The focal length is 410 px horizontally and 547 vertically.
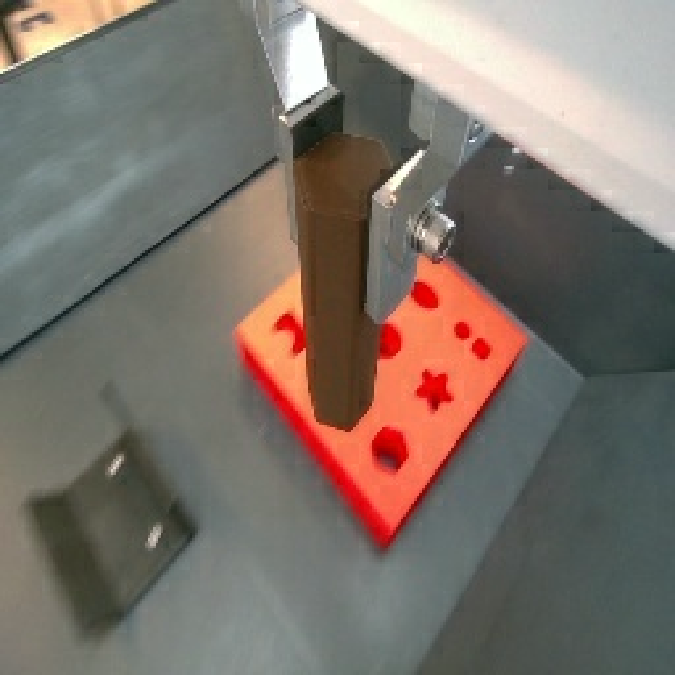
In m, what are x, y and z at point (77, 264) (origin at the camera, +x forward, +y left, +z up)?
(0.519, 0.321, 0.069)

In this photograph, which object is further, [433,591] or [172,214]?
[172,214]

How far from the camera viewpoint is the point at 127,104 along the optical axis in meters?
0.54

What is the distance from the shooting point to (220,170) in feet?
2.00

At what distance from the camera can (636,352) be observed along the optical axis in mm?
438

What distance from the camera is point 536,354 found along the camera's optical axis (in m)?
0.50

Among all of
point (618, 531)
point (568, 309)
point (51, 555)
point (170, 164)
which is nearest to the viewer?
point (618, 531)

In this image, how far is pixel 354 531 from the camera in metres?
0.41

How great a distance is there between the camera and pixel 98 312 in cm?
52.0

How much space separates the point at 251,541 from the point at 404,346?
217mm

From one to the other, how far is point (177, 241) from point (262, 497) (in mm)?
306

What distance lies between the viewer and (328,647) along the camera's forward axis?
365 millimetres

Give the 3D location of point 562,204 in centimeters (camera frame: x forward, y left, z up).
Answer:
(44.2, -25.3, 10.8)

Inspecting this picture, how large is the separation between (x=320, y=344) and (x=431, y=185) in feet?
0.21

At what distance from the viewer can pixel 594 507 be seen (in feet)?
1.19

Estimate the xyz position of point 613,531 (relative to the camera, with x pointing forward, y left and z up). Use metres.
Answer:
(0.338, -0.235, -0.121)

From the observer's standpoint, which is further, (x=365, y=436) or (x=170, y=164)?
(x=170, y=164)

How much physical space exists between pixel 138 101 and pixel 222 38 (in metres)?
0.15

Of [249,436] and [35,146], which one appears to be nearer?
[249,436]

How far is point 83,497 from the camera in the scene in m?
0.41

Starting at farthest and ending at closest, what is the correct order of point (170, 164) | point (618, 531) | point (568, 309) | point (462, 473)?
1. point (170, 164)
2. point (568, 309)
3. point (462, 473)
4. point (618, 531)

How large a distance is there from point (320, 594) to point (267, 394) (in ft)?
0.56

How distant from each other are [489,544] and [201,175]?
0.51 m
